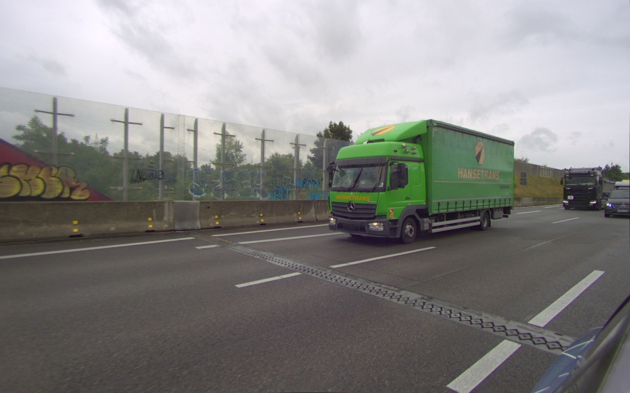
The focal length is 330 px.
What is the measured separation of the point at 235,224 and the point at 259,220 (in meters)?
1.12

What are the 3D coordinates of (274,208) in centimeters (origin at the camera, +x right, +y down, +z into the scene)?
(-156, 66, 1414)

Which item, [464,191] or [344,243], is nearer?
[344,243]

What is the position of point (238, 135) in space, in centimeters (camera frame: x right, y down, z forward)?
(-314, -239, 1416)

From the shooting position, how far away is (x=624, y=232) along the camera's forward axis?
40.9 feet

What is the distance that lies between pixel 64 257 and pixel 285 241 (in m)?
5.28

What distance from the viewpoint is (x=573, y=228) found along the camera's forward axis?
1343 cm

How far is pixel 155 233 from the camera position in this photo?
10.9 m

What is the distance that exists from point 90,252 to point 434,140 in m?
9.94

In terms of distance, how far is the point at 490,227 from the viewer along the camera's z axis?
13746 millimetres

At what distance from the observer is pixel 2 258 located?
6.99 meters

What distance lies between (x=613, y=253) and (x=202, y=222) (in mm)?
12090

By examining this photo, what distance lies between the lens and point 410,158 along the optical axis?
9655mm

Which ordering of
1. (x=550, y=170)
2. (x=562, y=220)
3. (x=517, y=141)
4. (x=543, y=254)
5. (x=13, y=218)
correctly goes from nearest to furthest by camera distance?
(x=543, y=254) < (x=13, y=218) < (x=517, y=141) < (x=562, y=220) < (x=550, y=170)

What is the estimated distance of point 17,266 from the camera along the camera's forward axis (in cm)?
628

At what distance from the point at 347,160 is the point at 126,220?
7.34 meters

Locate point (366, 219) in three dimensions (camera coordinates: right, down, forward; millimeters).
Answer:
(1618, 755, 9452)

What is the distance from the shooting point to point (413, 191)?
31.7ft

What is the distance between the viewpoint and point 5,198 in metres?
9.40

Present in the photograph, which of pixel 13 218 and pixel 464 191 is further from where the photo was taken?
pixel 464 191

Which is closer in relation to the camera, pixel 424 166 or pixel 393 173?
pixel 393 173

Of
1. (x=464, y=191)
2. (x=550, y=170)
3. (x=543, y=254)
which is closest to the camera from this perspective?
(x=543, y=254)

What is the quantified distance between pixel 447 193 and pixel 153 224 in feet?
32.1
